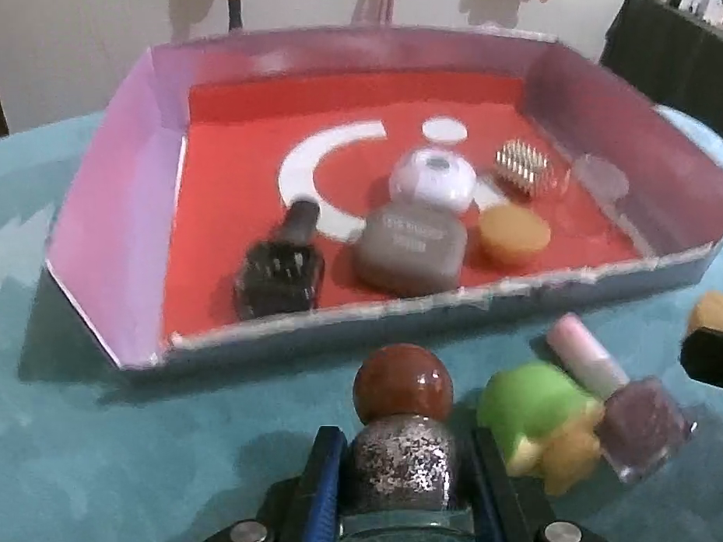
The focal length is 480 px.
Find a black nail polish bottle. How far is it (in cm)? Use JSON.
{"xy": [282, 271], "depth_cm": 18.8}
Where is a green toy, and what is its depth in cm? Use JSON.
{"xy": [538, 414], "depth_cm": 15.2}
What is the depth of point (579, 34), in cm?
124.1
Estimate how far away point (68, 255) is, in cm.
13.4
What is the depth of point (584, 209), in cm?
28.1
